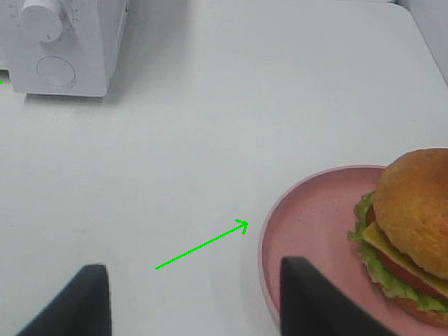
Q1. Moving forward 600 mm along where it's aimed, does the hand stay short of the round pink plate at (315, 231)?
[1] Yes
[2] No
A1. [2] No

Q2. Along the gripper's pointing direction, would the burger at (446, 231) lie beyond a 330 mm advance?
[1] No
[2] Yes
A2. [1] No

